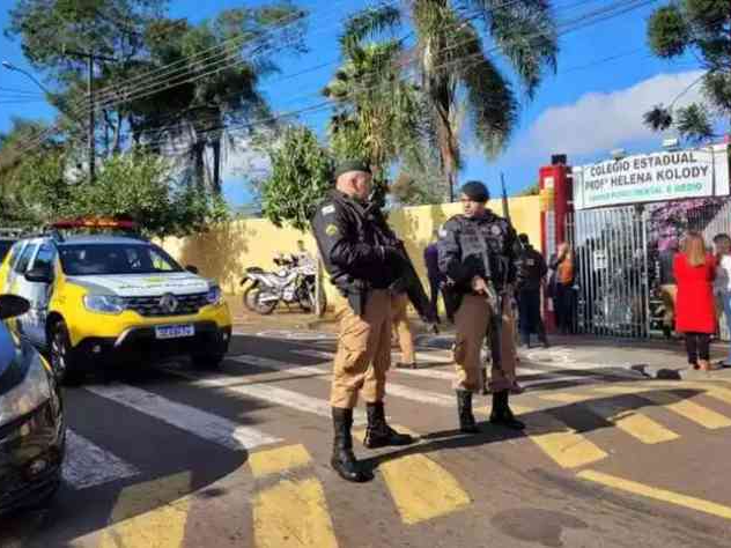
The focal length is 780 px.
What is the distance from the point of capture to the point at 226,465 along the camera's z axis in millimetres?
5115

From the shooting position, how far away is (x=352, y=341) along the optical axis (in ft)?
15.8

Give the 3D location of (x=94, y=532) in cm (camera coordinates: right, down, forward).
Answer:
(-139, 132, 399)

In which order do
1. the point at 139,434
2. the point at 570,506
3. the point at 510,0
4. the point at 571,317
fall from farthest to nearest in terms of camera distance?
1. the point at 510,0
2. the point at 571,317
3. the point at 139,434
4. the point at 570,506

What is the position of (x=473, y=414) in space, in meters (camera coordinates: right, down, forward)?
(0.88, 1.15, 6.37)

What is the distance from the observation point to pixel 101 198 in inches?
931

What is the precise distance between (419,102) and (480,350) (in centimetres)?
1356

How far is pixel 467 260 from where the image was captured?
5.71m

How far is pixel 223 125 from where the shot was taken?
124 ft

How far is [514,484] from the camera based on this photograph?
4694 millimetres

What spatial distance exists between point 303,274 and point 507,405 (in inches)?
505

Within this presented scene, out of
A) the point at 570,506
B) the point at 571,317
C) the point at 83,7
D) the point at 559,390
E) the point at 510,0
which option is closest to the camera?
the point at 570,506

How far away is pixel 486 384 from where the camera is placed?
262 inches

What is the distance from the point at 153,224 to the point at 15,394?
20986 millimetres

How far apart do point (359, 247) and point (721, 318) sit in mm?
9653

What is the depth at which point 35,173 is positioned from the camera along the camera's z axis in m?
29.8

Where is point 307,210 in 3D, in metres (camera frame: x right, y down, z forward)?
(-1.24, -1.34, 16.56)

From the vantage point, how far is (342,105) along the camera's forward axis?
2328cm

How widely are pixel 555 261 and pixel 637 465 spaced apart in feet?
25.9

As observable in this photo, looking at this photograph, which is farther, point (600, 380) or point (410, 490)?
point (600, 380)

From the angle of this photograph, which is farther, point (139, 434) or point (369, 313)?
point (139, 434)

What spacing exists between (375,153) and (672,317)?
941 centimetres

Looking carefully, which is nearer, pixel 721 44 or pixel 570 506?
pixel 570 506
